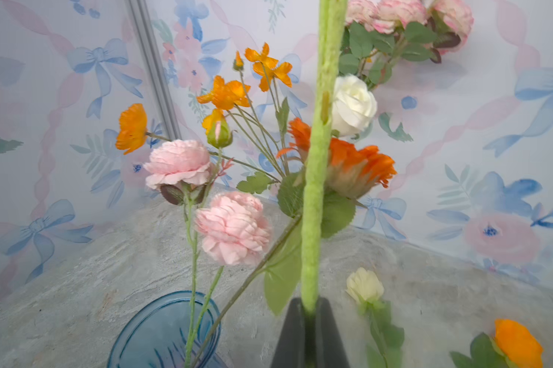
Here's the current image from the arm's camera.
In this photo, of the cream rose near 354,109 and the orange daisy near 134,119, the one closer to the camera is the cream rose.
